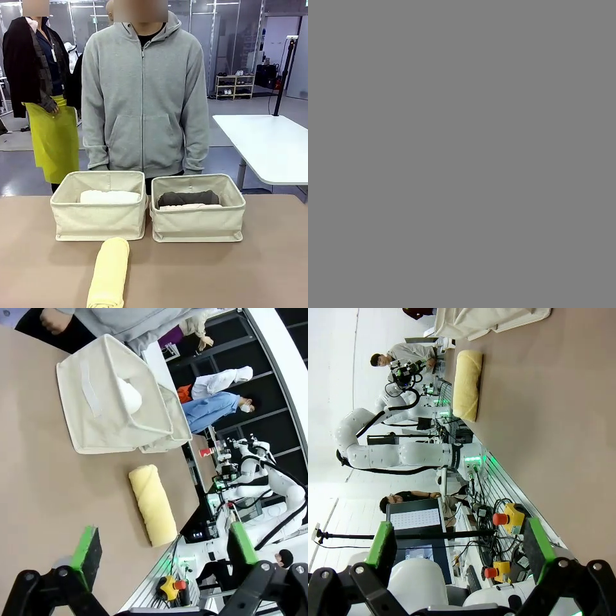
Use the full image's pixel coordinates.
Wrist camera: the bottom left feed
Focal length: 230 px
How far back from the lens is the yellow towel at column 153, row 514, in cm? Estimated at 58.2 centimeters.
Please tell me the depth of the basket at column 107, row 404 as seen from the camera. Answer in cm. Depth: 42.1 centimeters.
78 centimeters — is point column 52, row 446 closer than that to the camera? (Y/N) Y
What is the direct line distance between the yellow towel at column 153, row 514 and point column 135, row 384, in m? About 0.384 meters apart.
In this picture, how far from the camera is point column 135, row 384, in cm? Roughly 68.0 centimeters.
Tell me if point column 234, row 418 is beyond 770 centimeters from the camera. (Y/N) N
